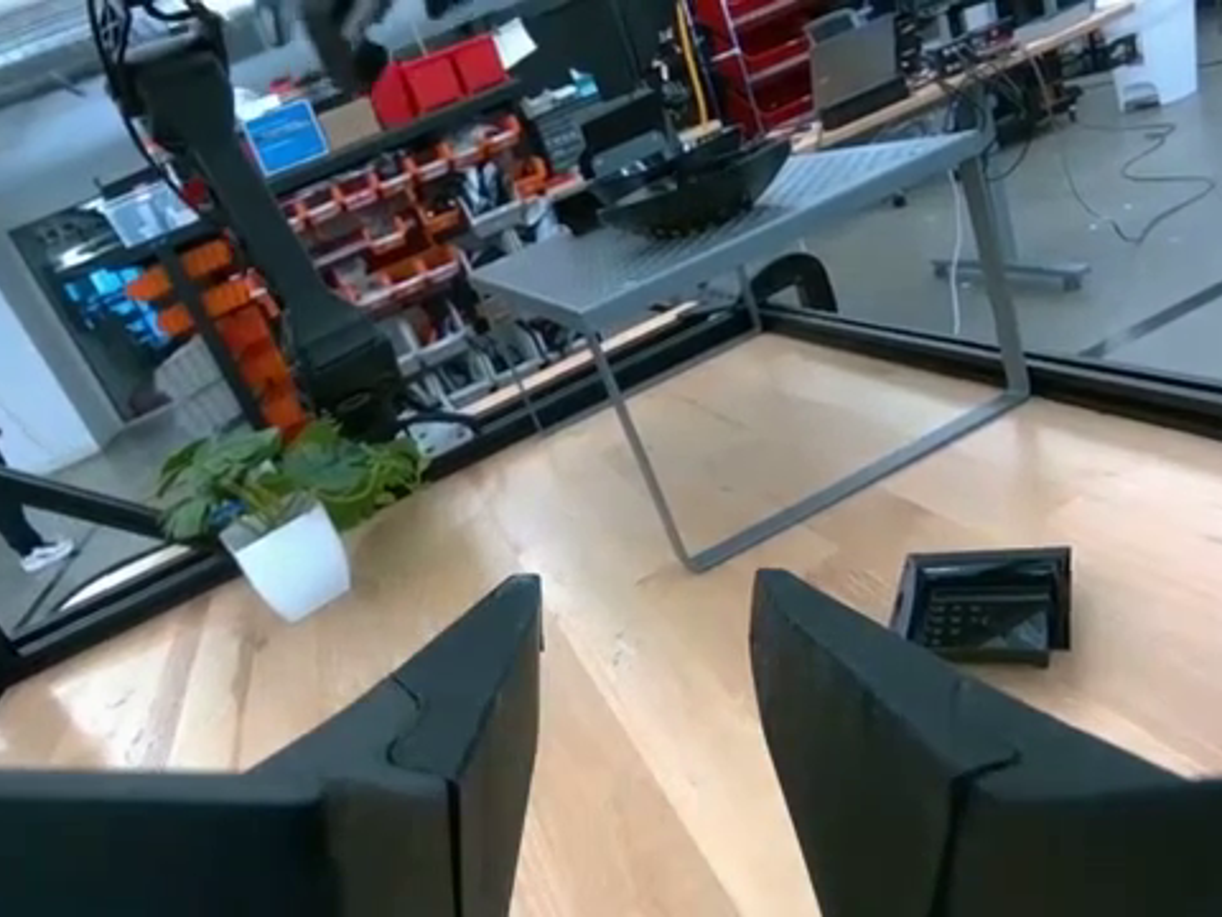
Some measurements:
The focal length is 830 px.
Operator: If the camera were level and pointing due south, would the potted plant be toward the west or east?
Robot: east
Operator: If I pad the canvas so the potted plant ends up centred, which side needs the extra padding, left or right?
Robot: left
